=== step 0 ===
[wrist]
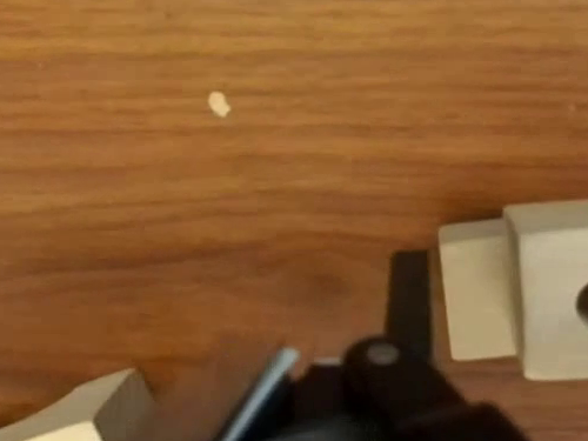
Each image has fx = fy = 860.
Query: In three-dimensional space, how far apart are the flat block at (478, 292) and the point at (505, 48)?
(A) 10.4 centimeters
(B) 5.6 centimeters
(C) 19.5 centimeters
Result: B
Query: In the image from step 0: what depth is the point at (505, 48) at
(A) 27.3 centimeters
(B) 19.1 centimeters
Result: B
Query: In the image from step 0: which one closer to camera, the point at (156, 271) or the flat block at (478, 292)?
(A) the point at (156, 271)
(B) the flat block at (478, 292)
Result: B
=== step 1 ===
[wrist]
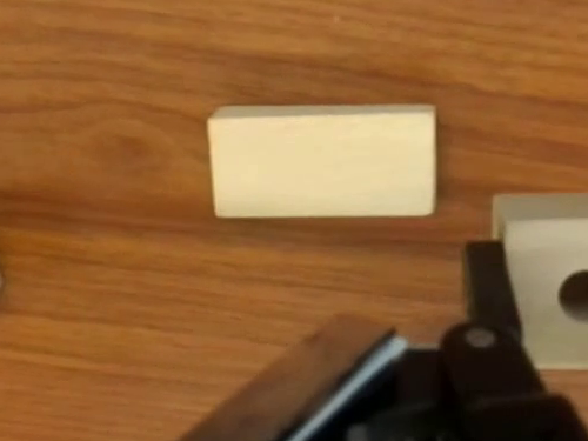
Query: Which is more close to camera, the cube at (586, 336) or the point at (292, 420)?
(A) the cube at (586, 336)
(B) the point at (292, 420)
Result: B
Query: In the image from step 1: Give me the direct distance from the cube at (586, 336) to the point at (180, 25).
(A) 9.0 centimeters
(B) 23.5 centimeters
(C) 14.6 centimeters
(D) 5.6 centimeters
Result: C
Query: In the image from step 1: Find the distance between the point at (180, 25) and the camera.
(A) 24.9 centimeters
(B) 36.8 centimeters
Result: A
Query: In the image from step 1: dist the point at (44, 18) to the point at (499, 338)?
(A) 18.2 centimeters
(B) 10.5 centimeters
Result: A
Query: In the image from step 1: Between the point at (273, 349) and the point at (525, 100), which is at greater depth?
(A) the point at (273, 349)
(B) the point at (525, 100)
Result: A
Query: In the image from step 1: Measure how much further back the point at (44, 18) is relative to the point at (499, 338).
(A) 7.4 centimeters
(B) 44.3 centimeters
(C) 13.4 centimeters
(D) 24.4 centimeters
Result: C
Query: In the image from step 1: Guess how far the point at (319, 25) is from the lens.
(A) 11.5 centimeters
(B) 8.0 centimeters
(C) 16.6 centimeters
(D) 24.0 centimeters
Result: D
